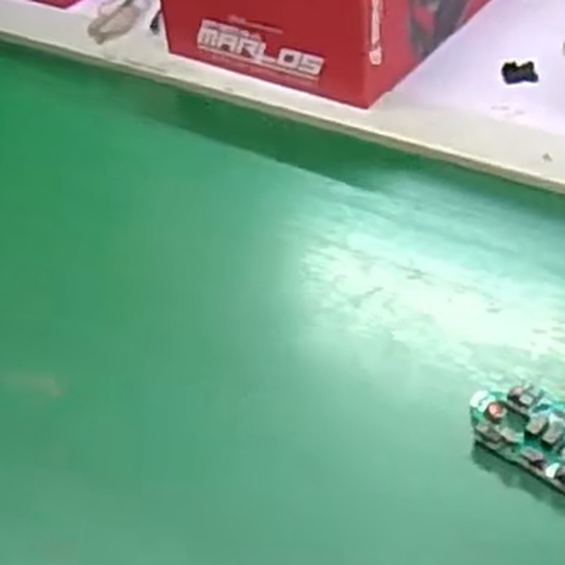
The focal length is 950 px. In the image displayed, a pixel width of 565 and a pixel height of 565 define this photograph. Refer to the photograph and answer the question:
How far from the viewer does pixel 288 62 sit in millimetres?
690

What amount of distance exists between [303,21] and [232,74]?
8.6 cm

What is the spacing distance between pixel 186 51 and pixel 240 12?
2.98 inches

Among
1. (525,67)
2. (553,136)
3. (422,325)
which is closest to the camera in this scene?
(422,325)

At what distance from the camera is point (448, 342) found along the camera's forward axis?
0.512 meters

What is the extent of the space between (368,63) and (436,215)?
12.9 cm

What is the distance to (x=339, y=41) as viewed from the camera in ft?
2.128

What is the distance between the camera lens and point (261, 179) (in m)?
0.646

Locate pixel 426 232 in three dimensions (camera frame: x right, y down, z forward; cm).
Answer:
(8.8, -3.1, 58.2)

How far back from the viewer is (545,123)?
0.635 meters

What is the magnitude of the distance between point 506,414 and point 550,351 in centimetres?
6.0

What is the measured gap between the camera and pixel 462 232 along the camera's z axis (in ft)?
1.891

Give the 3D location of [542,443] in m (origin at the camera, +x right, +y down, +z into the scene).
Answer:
(0.122, 0.076, 0.447)

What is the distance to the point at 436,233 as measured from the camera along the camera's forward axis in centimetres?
57.9

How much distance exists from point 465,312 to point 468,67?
25.7 centimetres

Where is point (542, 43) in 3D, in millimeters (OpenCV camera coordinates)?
(197, -181, 724)

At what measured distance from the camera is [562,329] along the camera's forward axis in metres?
0.513

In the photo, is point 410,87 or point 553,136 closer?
point 553,136

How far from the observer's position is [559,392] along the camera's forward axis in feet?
1.556

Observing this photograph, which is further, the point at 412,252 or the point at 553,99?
the point at 553,99

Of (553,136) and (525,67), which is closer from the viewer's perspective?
(553,136)

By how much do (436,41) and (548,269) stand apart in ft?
0.832

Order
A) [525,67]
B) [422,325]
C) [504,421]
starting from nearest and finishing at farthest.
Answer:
[504,421], [422,325], [525,67]
